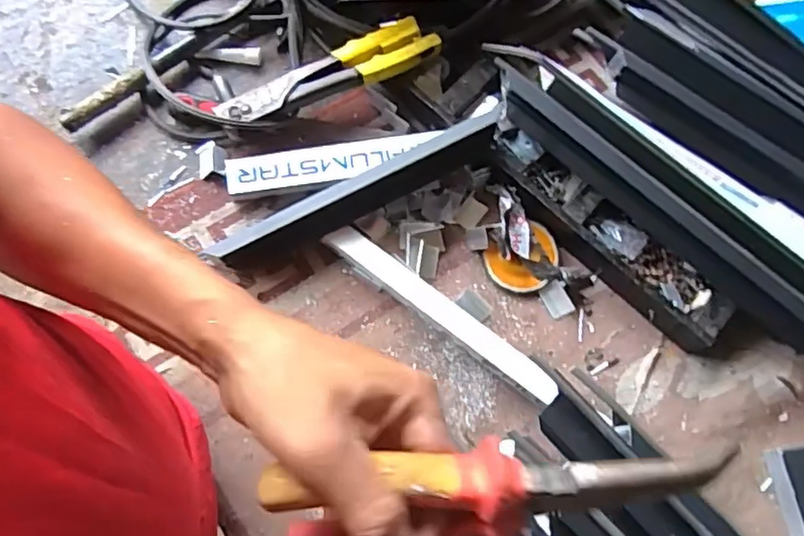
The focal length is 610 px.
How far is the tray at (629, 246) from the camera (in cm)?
66.9
